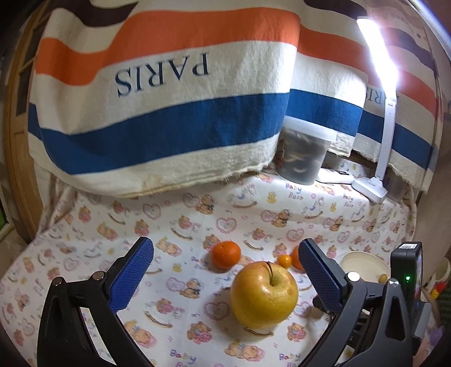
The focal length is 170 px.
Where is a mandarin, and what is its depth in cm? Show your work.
Pixel: (226, 254)
Edges: (212, 264), (238, 245)
Size in the image = √((238 - 212)² + (264 - 245)²) = 32 px
True size ≈ 5.2 cm
Distance = focal length × true size / size in the image = 170 × 5.2 / 32 = 27.6 cm
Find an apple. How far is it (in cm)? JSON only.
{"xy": [264, 294], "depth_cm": 15.8}
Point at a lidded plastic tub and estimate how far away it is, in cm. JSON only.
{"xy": [304, 155], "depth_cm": 26.1}
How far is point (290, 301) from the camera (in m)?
0.157
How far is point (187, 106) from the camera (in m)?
0.192
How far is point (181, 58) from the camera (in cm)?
16.8
